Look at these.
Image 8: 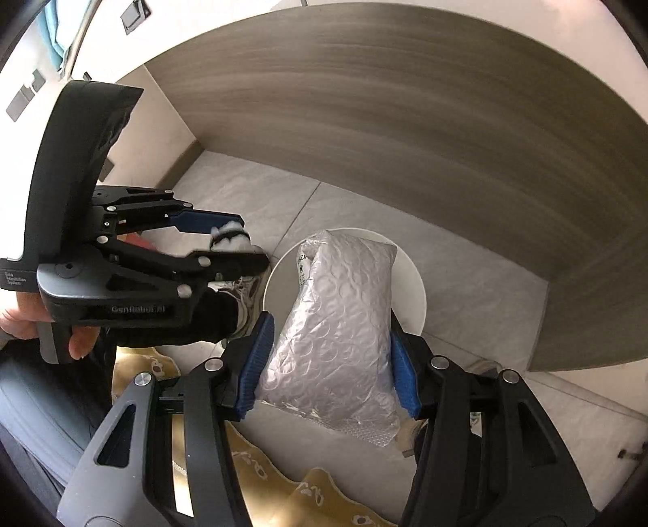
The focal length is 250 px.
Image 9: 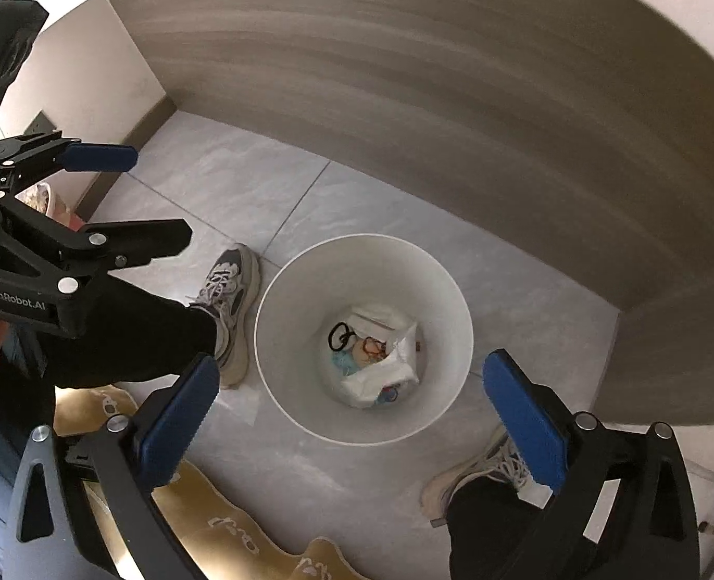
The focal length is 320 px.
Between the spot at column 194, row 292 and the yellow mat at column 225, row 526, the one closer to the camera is the yellow mat at column 225, row 526.
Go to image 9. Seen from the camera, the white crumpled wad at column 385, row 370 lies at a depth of 53.5 centimetres.
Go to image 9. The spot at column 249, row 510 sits 51.9 centimetres from the camera.
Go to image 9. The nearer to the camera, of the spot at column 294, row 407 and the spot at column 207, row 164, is the spot at column 294, row 407.
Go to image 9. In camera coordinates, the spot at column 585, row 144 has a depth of 30.8 centimetres.
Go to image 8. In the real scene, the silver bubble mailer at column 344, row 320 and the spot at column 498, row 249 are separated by 65.1 centimetres, point to point.
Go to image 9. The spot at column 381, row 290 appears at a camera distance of 49.1 centimetres.
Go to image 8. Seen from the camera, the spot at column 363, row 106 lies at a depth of 41.9 centimetres.
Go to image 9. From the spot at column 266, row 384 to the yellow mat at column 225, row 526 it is 30.5 centimetres.
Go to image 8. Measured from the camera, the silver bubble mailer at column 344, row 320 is 9.0 centimetres away.
